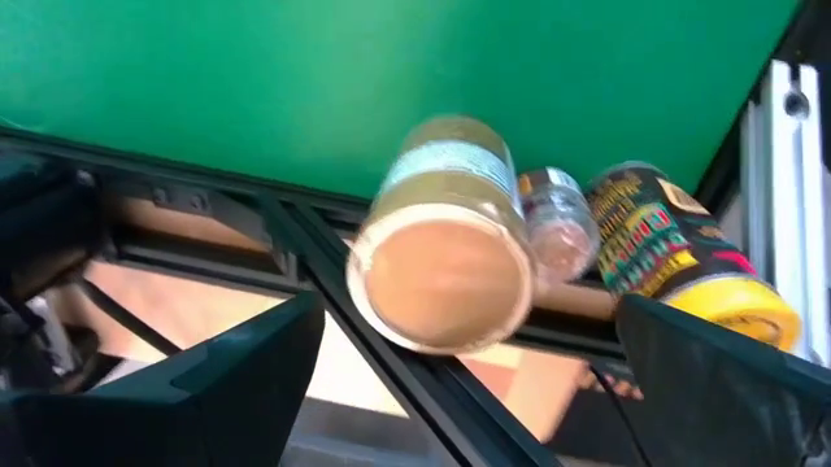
If a robot asked for the item further right, in the camera's view, chose wrongly, which did it take, the yellow-lidded jar seen at (675,247) or the tan-lidded jar seen at (447,253)?
The tan-lidded jar

If every pixel's x is replaced by image width minus x, does the yellow-lidded jar seen at (675,247) then sit to the right or left of the tan-lidded jar seen at (447,253)?
Left

